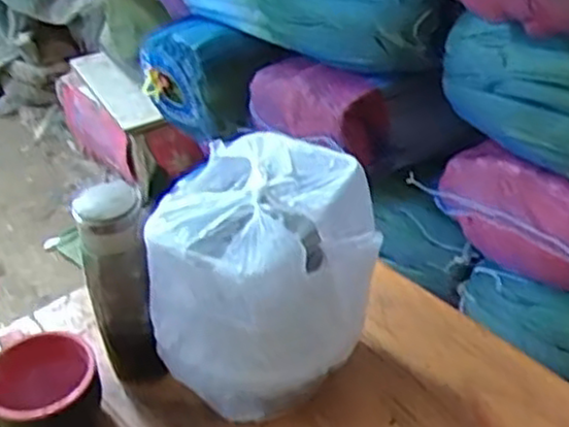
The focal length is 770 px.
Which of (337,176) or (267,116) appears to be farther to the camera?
(267,116)

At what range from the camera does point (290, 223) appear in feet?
1.942

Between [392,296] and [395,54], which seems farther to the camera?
[395,54]

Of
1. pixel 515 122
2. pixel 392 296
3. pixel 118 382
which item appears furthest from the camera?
pixel 515 122

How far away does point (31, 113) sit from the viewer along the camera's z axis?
2.210 metres

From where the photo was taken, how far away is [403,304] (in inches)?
31.31

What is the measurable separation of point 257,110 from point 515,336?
551mm

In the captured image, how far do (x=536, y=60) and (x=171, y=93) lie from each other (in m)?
0.730

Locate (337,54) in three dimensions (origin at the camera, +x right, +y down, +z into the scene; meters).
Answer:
(0.079, -0.236, 1.150)

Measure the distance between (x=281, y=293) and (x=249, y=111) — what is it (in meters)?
0.782

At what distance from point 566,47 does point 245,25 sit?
0.603 m

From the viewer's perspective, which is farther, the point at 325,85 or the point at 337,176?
the point at 325,85

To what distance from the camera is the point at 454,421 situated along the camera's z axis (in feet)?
2.207

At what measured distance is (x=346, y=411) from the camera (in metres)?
0.676

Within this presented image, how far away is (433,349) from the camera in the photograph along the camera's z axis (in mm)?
739

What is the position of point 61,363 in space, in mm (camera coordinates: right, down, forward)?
(-193, 130, 661)

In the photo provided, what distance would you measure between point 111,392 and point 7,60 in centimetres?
164.7

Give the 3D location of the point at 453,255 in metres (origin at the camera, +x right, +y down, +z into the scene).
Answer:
(0.257, 0.064, 1.180)

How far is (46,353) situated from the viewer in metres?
0.673

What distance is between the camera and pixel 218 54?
52.98 inches

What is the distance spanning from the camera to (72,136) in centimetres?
207.8

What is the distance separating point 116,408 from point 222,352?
6.05 inches

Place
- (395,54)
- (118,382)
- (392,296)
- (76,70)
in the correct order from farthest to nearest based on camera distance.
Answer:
(76,70), (395,54), (392,296), (118,382)
